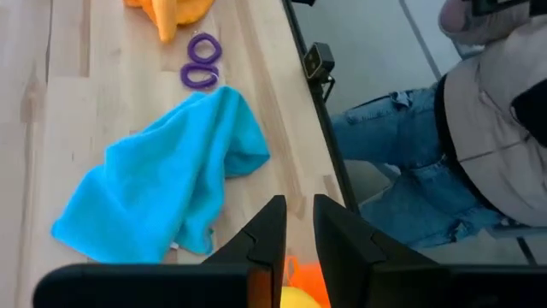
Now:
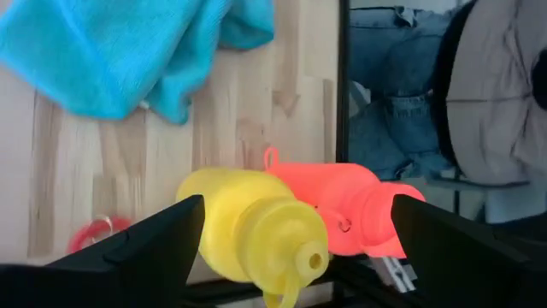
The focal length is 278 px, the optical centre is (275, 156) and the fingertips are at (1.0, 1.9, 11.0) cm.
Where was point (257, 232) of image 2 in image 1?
out of view
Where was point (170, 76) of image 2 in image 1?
[192, 217]
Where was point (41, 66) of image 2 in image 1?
[94, 240]
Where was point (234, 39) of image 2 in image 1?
[238, 168]
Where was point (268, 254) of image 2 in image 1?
out of view
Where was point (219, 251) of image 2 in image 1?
out of view
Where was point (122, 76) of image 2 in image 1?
[154, 231]
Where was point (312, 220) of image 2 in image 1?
out of view
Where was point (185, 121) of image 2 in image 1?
[211, 249]
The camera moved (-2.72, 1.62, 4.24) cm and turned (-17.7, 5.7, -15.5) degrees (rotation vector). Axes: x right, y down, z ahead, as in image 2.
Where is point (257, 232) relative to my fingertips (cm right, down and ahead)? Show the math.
Same point in image 1: out of view, so can't triangulate
Depth by eye ≈ 12.9 cm
Right of the camera = (x - centre x) · depth / focal length = (257 - 275) · 12.9 / 278 = -0.8 cm
Down from the camera = (y - centre y) · depth / focal length = (232 - 156) · 12.9 / 278 = 3.5 cm
Offset = (right, down, depth) - fingertips = (-0.8, 3.5, 12.9) - (1.0, 1.9, 11.0) = (-1.8, 1.6, 1.9) cm
If I closed now, would that point be between the fingertips? no
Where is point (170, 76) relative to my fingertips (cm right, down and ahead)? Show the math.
Same point in image 1: (192, 217)
Lens distortion: small
Without the rotation = (192, 217) rotated by (17.7, -5.7, 15.5) degrees = (160, 103)
Disparity in y = 103 - 76 = 27 px
Pixels from centre = 103 - 156 = -53 px
Depth = (focal length · move down - pixels from centre · move ahead) / disparity = (278 · 1.62 - (-53) · 4.24) / 27 = (450.36 - (-224.72)) / 27 = 675.08 / 27 = 25.0 cm
Right of the camera = (x - centre x) · depth / focal length = (170 - 275) · 25.0 / 278 = -9.4 cm
Down from the camera = (y - centre y) · depth / focal length = (76 - 156) · 25.0 / 278 = -7.2 cm
Offset = (right, down, depth) - fingertips = (-9.4, -7.2, 25.0) - (1.0, 1.9, 11.0) = (-10.4, -9.1, 14.0) cm
If I closed now, would that point be between the fingertips? no
